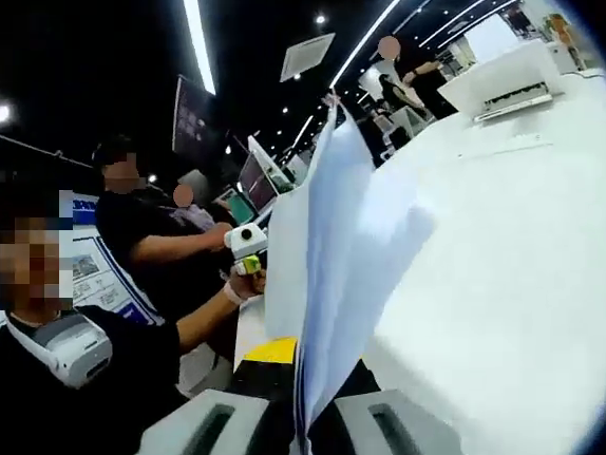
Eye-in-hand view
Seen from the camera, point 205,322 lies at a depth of 481 millimeters.
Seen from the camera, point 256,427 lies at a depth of 41 millimeters.
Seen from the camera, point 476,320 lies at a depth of 115 millimeters.
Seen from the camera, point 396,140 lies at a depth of 2035 millimeters.
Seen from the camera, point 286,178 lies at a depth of 3649 millimeters.
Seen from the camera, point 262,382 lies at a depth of 66 millimeters.
